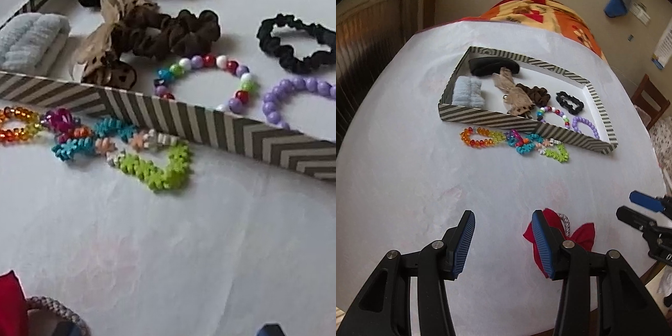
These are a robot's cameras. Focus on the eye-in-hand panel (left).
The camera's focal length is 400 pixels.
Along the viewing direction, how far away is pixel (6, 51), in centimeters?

28.6

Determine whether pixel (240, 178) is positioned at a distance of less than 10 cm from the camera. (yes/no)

No

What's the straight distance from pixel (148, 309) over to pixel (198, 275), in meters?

0.031

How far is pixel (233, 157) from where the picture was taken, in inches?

9.3

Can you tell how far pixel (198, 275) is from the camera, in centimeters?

19.8

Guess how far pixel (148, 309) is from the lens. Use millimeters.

192

